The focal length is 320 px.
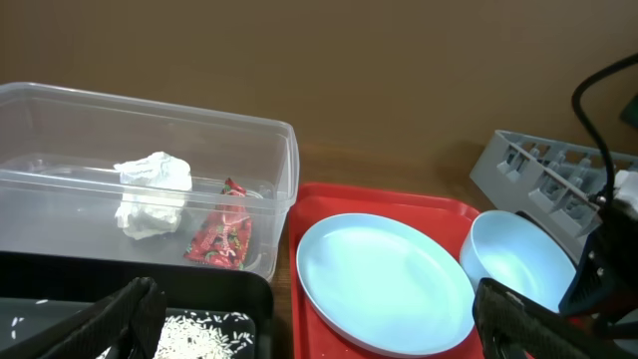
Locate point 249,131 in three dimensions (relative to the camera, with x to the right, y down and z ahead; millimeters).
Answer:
(-87, -61, 400)

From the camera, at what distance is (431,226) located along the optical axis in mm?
457

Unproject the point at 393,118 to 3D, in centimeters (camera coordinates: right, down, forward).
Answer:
(14.1, -12.0, 62.5)

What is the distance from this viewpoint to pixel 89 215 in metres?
0.33

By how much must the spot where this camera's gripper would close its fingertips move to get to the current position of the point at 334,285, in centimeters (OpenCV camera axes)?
(1.5, 7.2, 22.9)

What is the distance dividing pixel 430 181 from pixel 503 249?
22.0cm

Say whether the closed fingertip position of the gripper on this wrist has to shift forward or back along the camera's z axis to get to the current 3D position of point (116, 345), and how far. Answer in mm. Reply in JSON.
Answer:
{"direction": "back", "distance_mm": 18}

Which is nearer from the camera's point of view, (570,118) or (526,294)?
(526,294)

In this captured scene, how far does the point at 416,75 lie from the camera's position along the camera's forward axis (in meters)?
0.59

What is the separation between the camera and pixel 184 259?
30.7cm

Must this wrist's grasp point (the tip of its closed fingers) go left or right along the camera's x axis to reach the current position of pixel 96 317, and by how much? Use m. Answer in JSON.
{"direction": "left", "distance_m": 0.047}

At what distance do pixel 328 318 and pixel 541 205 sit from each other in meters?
0.38

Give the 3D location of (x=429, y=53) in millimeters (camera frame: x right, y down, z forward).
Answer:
(193, -224, 568)

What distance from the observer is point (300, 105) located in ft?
1.94

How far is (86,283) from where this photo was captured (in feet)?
0.83

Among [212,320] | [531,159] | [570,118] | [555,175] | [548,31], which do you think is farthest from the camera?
[570,118]

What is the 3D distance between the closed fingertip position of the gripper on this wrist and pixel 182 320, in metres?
0.21

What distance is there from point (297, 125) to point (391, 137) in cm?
18.8

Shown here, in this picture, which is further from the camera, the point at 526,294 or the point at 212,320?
the point at 526,294

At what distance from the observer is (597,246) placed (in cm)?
26.7

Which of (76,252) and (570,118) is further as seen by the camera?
(570,118)

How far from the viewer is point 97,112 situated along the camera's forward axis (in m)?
0.37

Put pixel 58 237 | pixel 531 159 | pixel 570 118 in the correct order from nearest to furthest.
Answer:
pixel 58 237 < pixel 531 159 < pixel 570 118

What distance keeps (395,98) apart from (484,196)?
0.798 feet

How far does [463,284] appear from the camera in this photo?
0.34 meters

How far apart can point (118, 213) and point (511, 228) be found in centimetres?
43.4

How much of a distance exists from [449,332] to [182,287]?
0.782 feet
